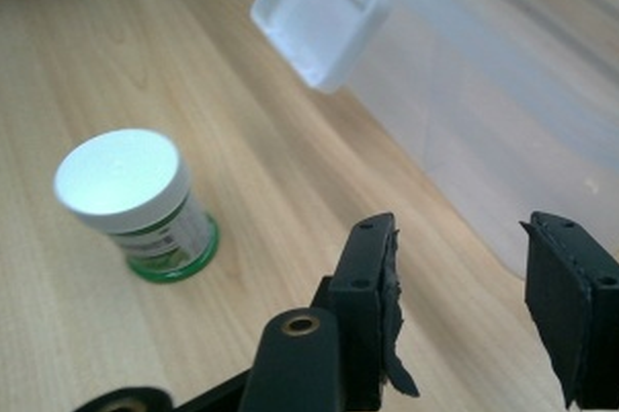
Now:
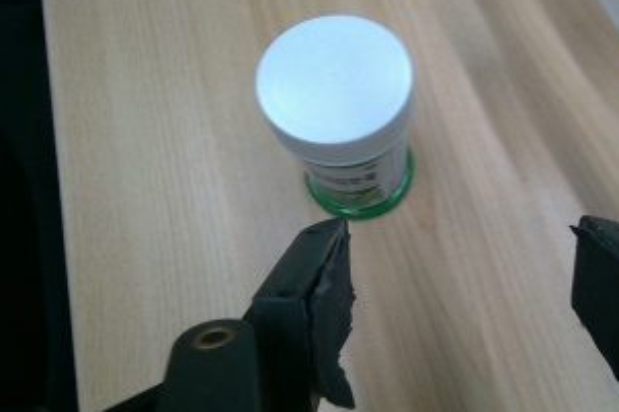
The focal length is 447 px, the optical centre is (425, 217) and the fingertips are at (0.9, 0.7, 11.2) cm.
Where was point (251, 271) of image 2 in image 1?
[78, 342]
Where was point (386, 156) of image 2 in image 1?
[176, 219]
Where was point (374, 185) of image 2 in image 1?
[176, 246]
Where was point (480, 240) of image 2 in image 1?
[276, 277]
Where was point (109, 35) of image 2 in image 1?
out of view
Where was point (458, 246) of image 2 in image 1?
[258, 285]
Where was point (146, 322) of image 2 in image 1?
out of view
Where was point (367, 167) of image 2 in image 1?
[162, 230]
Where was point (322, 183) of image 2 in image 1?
[132, 253]
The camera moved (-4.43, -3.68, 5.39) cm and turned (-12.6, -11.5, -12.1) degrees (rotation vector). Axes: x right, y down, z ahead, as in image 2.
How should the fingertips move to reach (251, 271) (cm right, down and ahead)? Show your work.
Match in image 1: (78, 342)
Lens distortion: small
Without the rotation = (78, 342) rotated by (12.6, 11.5, 12.1) degrees = (202, 177)
Parallax in y = 177 - 271 = -94 px
Pixels from centre = 177 - 217 = -40 px
Depth = (focal length * move down - pixels from centre * move ahead) / parallax = (447 * (-3.68) - (-40) * 5.39) / (-94) = (-1644.96 - (-215.6)) / (-94) = -1429.36 / (-94) = 15.2 cm
Right of the camera = (x - centre x) * depth / focal length = (251 - 425) * 15.2 / 447 = -5.9 cm
Down from the camera = (y - centre y) * depth / focal length = (271 - 217) * 15.2 / 447 = 1.8 cm
From the fingertips = (right, down, depth) - fingertips = (-5.9, 1.8, 15.2) - (0.9, 0.7, 11.2) = (-6.8, 1.1, 4.0) cm
If I closed now, would that point be between the fingertips? no
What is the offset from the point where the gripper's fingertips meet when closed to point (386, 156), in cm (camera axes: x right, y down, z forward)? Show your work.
Match in image 1: (176, 219)
Lens distortion: small
Without the rotation = (176, 219) rotated by (12.6, 11.5, 12.1) degrees = (291, 83)
Parallax in x = 291 - 386 = -95 px
Pixels from centre = 291 - 425 = -134 px
Depth = (focal length * move right - pixels from centre * move ahead) / parallax = (447 * (-4.43) - (-134) * 5.39) / (-95) = (-1980.21 - (-722.26)) / (-95) = -1257.95 / (-95) = 13.2 cm
Right of the camera = (x - centre x) * depth / focal length = (386 - 425) * 13.2 / 447 = -1.2 cm
Down from the camera = (y - centre y) * depth / focal length = (156 - 217) * 13.2 / 447 = -1.8 cm
From the fingertips = (right, down, depth) - fingertips = (-1.2, -1.8, 13.2) - (0.9, 0.7, 11.2) = (-2.1, -2.5, 2.0) cm
If I closed now, would that point be between the fingertips? no
